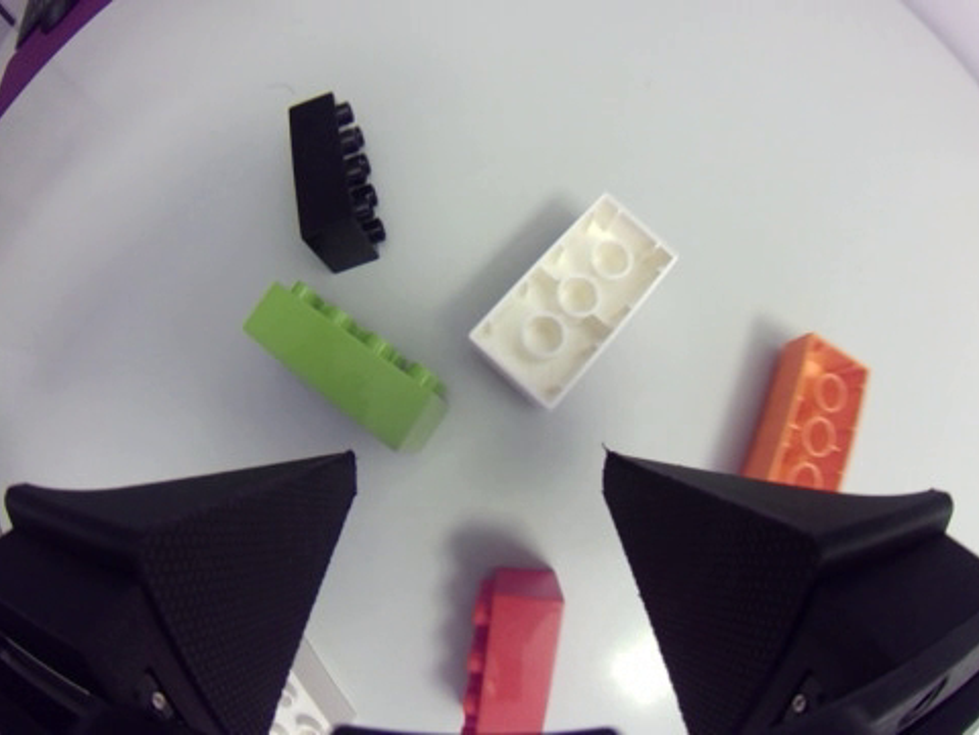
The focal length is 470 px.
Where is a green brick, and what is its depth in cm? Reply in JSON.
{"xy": [374, 384], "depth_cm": 12.2}
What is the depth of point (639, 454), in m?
0.14
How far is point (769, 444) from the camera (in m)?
0.13
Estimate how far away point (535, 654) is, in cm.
10.4
